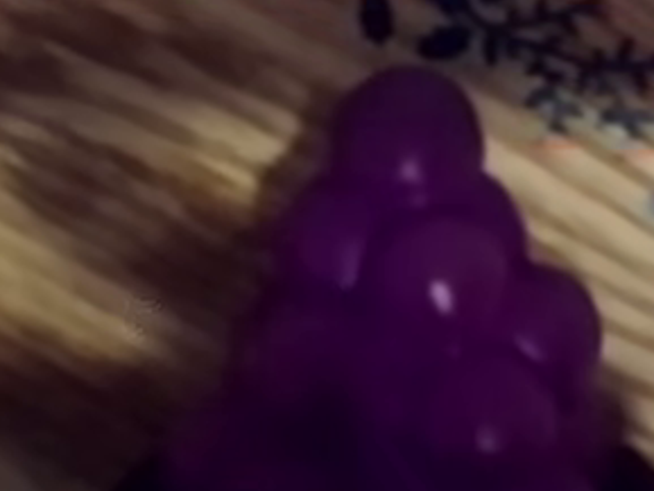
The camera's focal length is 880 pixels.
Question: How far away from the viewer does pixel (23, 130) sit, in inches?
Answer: It's about 5.0 in away.

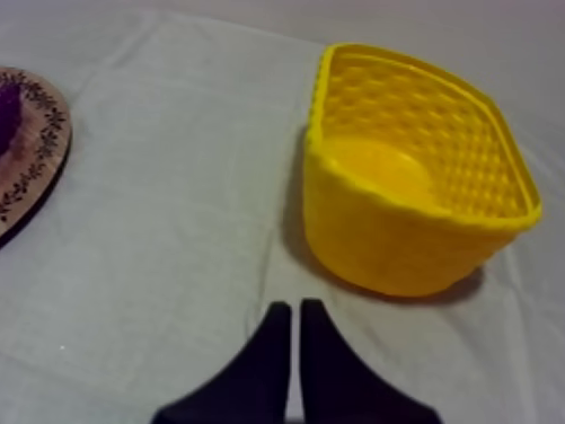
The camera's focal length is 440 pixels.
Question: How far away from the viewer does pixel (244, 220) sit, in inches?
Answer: It's about 14.0 in away.

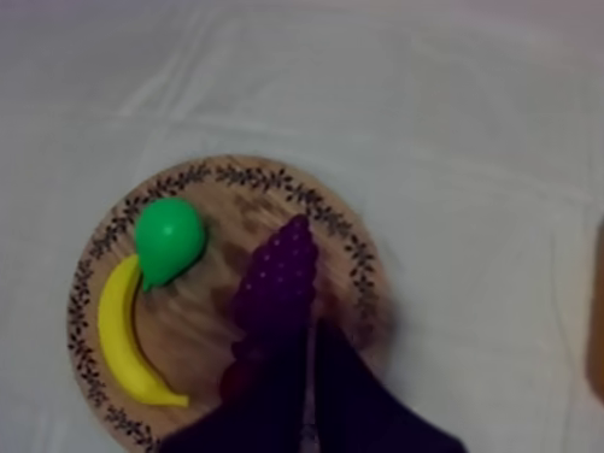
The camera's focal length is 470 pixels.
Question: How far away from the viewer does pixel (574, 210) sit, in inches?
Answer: It's about 16.5 in away.

